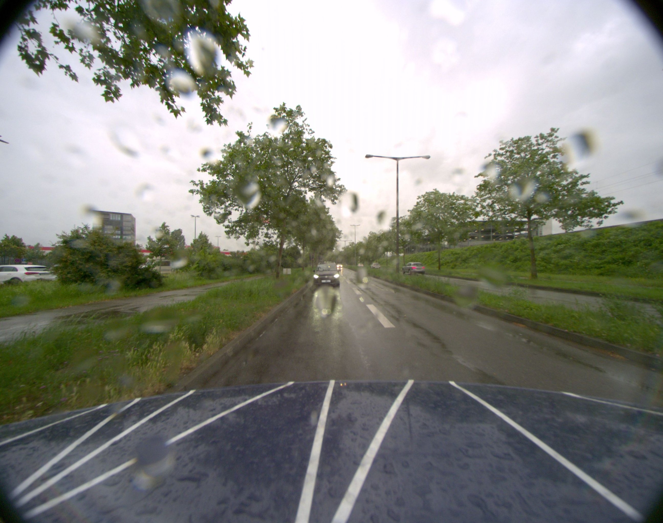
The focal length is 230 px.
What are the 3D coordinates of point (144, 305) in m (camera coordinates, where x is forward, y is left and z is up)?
(9.59, 7.77, -1.69)

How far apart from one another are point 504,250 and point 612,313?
42.3 metres

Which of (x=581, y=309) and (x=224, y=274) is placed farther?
(x=224, y=274)

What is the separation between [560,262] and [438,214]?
14257 mm

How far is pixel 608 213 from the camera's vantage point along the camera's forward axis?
1411 centimetres

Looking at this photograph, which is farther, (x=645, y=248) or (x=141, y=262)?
(x=645, y=248)

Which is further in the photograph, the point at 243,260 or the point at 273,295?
the point at 243,260

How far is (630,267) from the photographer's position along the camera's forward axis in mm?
20251

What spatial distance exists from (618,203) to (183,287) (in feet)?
91.0

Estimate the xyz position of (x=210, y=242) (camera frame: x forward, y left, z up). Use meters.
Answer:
(34.41, 18.05, 3.14)

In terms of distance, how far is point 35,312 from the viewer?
775cm

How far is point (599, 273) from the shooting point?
849 inches

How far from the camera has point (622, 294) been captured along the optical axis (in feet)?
33.9

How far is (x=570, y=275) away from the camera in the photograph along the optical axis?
23484 mm

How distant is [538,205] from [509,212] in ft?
12.3

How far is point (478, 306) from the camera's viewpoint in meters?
7.21

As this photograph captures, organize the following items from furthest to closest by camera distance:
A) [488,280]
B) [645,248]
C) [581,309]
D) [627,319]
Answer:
[645,248], [488,280], [581,309], [627,319]

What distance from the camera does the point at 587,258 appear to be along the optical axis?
2476cm

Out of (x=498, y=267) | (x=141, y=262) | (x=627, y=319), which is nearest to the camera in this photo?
(x=627, y=319)

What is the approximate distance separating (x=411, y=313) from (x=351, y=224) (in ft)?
154

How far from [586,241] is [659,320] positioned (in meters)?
33.8

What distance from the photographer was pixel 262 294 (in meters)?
9.88

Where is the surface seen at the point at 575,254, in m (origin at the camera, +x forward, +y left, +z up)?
(26.85, -27.94, 1.09)
